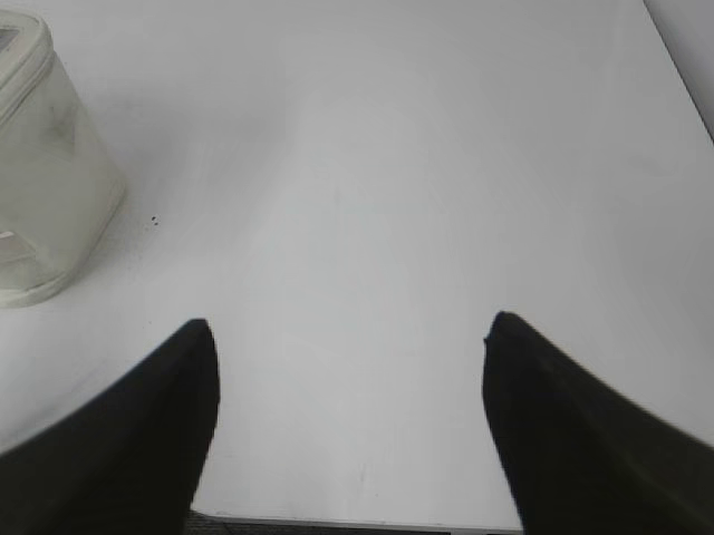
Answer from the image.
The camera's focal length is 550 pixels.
In camera coordinates, the bag @ (50,190) has a depth of 35.2 cm.
The horizontal offset in the image from the tool tip to the bag @ (50,190) is 18.9 cm left.
